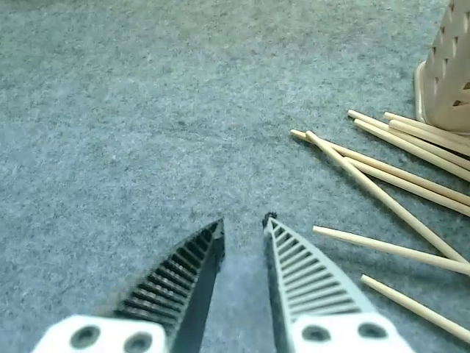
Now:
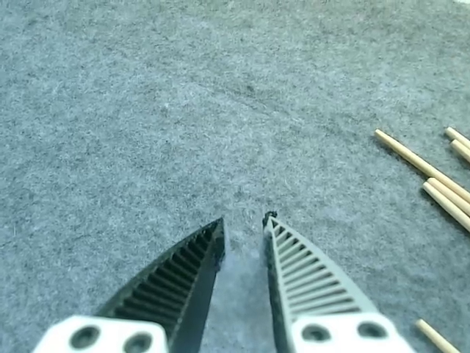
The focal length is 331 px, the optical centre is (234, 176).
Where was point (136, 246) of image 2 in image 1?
[115, 284]
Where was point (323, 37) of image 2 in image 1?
[232, 63]
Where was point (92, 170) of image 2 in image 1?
[62, 230]
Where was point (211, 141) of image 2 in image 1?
[159, 177]
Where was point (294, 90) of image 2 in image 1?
[218, 114]
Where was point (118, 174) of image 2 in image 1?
[87, 227]
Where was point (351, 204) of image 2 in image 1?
[287, 196]
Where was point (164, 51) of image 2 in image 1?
[102, 111]
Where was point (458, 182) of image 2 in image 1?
[368, 153]
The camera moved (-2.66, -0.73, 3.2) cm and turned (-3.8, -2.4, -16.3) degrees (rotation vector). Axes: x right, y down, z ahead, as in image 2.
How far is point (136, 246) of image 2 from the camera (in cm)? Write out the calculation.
Match in image 1: (115, 284)
Lens distortion: small
With the camera's turn undone = (115, 284) rotated by (3.8, 2.4, 16.3) degrees = (110, 225)
Parallax in x = 110 - 136 = -26 px
Pixels from centre = 110 - 234 = -124 px
Depth = (focal length × move right - pixels from centre × move ahead) / parallax = (331 × (-2.66) - (-124) × 3.2) / (-26) = (-880.46 - (-396.8)) / (-26) = -483.66 / (-26) = 18.6 cm
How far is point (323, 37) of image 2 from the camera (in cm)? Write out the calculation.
Match in image 1: (232, 63)
Lens distortion: small
With the camera's turn undone = (232, 63) rotated by (3.8, 2.4, 16.3) degrees = (282, 44)
Parallax in x = 282 - 323 = -41 px
Pixels from centre = 282 - 234 = 48 px
Depth = (focal length × move right - pixels from centre × move ahead) / parallax = (331 × (-2.66) - 48 × 3.2) / (-41) = (-880.46 - 153.6) / (-41) = -1034.06 / (-41) = 25.2 cm
